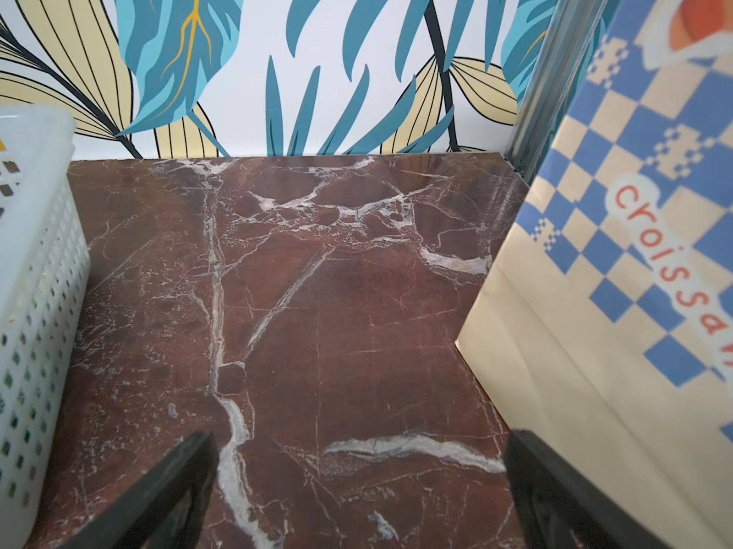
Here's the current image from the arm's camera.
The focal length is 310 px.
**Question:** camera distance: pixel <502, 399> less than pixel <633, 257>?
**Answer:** Nope

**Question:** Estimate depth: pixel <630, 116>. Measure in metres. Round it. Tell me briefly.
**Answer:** Depth: 0.10 meters.

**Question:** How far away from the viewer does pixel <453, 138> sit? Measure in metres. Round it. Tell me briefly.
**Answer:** Roughly 0.45 meters.

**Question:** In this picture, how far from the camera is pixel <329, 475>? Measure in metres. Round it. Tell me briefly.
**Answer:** 0.17 meters from the camera.

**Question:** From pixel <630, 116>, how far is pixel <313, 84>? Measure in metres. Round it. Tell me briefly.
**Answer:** Looks like 0.36 meters.

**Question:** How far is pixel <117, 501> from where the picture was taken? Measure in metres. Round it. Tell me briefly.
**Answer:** About 0.07 meters from the camera.

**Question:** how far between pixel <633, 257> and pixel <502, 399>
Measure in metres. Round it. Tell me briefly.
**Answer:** Roughly 0.11 meters.

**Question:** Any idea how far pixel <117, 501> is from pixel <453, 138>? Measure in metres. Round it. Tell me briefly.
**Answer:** Roughly 0.48 meters in a straight line.

